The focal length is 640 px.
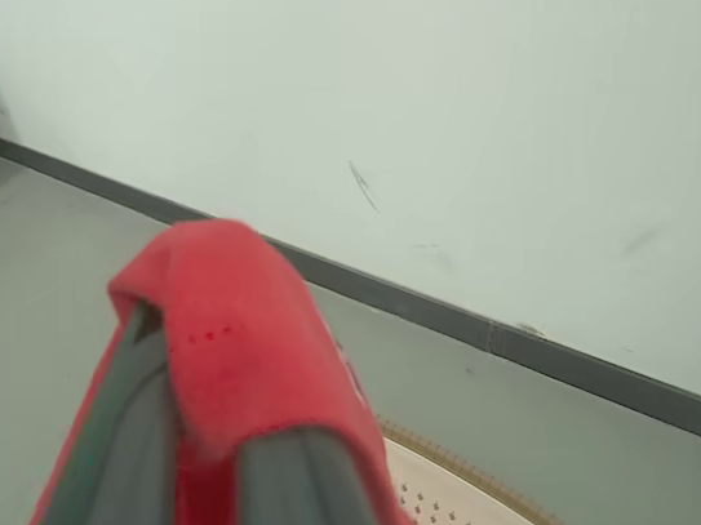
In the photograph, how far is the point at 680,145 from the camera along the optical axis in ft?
1.451

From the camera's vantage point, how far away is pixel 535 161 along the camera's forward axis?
477mm

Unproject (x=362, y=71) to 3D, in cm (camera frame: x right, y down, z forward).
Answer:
(0.9, -13.9, 47.6)

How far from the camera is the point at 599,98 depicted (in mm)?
434

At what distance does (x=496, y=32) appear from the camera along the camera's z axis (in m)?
0.428

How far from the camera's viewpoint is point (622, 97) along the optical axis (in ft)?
1.414

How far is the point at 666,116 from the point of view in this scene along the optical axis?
0.433 m

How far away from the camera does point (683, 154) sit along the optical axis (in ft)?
1.460

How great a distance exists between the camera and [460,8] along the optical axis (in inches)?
16.76

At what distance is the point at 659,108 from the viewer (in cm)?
43.2
